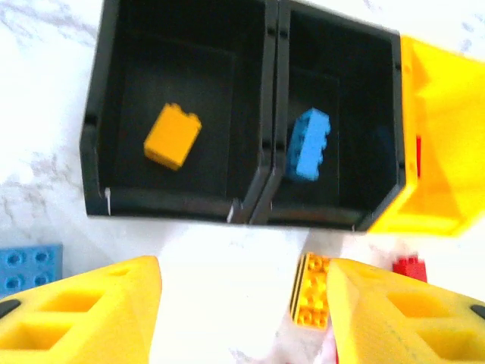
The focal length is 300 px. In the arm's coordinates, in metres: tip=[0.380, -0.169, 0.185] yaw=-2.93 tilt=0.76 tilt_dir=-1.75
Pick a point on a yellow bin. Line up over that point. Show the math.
Yellow bin: at (443, 152)
Where the gripper would land: (177, 247)
Offset right in the picture ~ 0.284 m
Offset up in the picture ~ 0.105 m
Picture right, in the arm's axes = (cos(yaw), sin(yaw)) = (cos(-2.93), sin(-2.93)) = (-0.978, -0.210)
Picture up, in the arm's axes = (-sin(yaw), cos(yaw)) = (0.210, -0.978)
Move = offset right * picture right + offset up * picture up = 0.284 * (-0.978, -0.210) + 0.105 * (0.210, -0.978) = (-0.256, -0.162) m
Target = tip + move = (0.380, -0.169) + (-0.256, -0.162) = (0.124, -0.331) m
Length of the move = sqrt((-0.256)**2 + (-0.162)**2) = 0.303 m
Lined up before moving (within 0.02 m)? 0.303 >= 0.02, so no
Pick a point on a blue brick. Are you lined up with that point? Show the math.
Blue brick: at (29, 265)
Where the gripper would land: (177, 247)
Offset right in the picture ~ -0.104 m
Offset up in the picture ~ -0.011 m
Picture right, in the arm's axes = (cos(yaw), sin(yaw)) = (cos(-2.93), sin(-2.93)) = (-0.978, -0.210)
Picture up, in the arm's axes = (-sin(yaw), cos(yaw)) = (0.210, -0.978)
Move = offset right * picture right + offset up * picture up = -0.104 * (-0.978, -0.210) + (-0.011) * (0.210, -0.978) = (0.099, 0.033) m
Target = tip + move = (0.380, -0.169) + (0.099, 0.033) = (0.479, -0.136) m
Length of the move = sqrt(0.099**2 + 0.033**2) = 0.104 m
Lined up (within 0.02 m)? 0.104 >= 0.02, so no
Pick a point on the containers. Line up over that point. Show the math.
Containers: at (261, 114)
Where the gripper would land: (177, 247)
Offset right in the picture ~ 0.044 m
Offset up in the picture ~ 0.096 m
Picture right, in the arm's axes = (cos(yaw), sin(yaw)) = (cos(-2.93), sin(-2.93)) = (-0.978, -0.210)
Picture up, in the arm's axes = (-sin(yaw), cos(yaw)) = (0.210, -0.978)
Move = offset right * picture right + offset up * picture up = 0.044 * (-0.978, -0.210) + 0.096 * (0.210, -0.978) = (-0.023, -0.103) m
Target = tip + move = (0.380, -0.169) + (-0.023, -0.103) = (0.357, -0.272) m
Length of the move = sqrt((-0.023)**2 + (-0.103)**2) = 0.106 m
Lined up before moving (within 0.02 m)? 0.106 >= 0.02, so no
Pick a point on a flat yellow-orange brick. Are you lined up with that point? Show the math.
Flat yellow-orange brick: at (312, 299)
Where the gripper would land: (177, 247)
Offset right in the picture ~ 0.118 m
Offset up in the picture ~ -0.046 m
Picture right, in the arm's axes = (cos(yaw), sin(yaw)) = (cos(-2.93), sin(-2.93)) = (-0.978, -0.210)
Picture up, in the arm's axes = (-sin(yaw), cos(yaw)) = (0.210, -0.978)
Move = offset right * picture right + offset up * picture up = 0.118 * (-0.978, -0.210) + (-0.046) * (0.210, -0.978) = (-0.125, 0.020) m
Target = tip + move = (0.380, -0.169) + (-0.125, 0.020) = (0.255, -0.149) m
Length of the move = sqrt((-0.125)**2 + 0.020**2) = 0.127 m
Lined up (within 0.02 m)? 0.127 >= 0.02, so no
